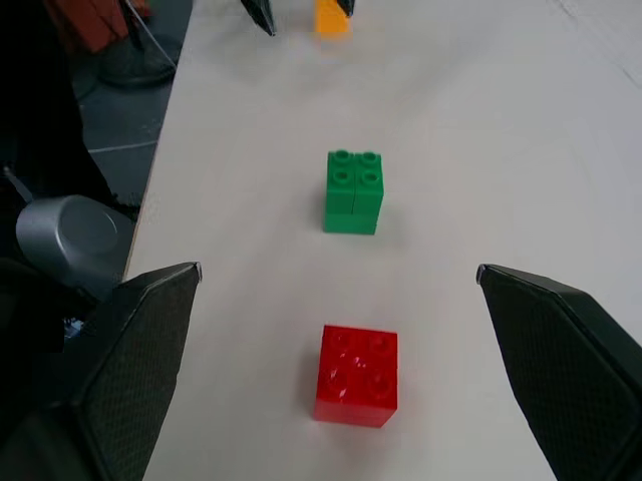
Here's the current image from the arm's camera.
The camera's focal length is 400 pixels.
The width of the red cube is 3 cm.
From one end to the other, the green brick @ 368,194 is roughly 3 cm.
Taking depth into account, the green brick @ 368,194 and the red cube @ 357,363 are 9 cm apart.
